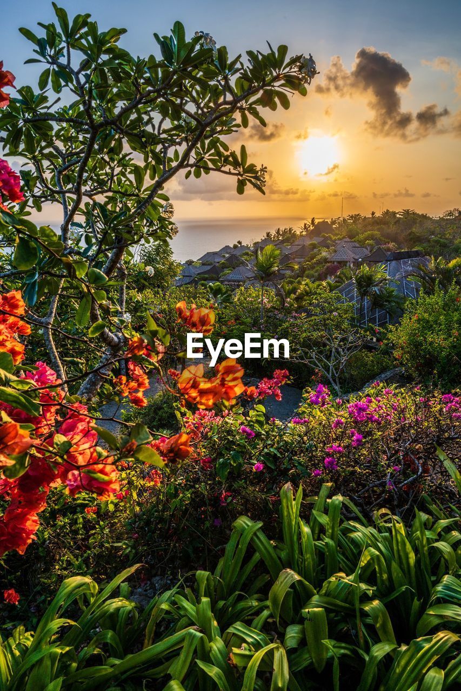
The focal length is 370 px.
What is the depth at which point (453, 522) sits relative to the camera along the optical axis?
216cm

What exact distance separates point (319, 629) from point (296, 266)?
1218 cm

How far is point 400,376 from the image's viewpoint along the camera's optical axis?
8.70 metres

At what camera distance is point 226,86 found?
5.15 feet

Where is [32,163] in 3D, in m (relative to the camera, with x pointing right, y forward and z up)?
(-1.17, 2.17, 1.08)

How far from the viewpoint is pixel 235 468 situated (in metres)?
2.27

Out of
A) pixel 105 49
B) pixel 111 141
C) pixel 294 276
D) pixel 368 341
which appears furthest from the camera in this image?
pixel 294 276

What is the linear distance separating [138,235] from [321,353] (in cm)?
811

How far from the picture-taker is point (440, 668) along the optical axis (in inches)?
54.3

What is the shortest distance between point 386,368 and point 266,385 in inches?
280

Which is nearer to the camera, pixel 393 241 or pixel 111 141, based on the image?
pixel 111 141

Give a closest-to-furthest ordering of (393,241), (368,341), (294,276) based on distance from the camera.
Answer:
1. (368,341)
2. (294,276)
3. (393,241)

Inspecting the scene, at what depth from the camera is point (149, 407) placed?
7605mm

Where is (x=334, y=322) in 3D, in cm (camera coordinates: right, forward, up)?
(260, 921, 59)

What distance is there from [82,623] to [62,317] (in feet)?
7.89

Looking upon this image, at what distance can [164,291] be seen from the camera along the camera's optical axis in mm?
14406

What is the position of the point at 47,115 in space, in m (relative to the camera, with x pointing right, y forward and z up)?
(-0.82, 1.65, 1.04)

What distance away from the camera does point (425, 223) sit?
152 feet

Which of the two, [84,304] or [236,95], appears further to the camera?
[236,95]

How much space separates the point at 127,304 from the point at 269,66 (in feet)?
13.1

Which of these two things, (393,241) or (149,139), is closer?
(149,139)

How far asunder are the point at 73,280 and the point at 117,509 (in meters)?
2.12

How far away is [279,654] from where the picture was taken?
1304 mm
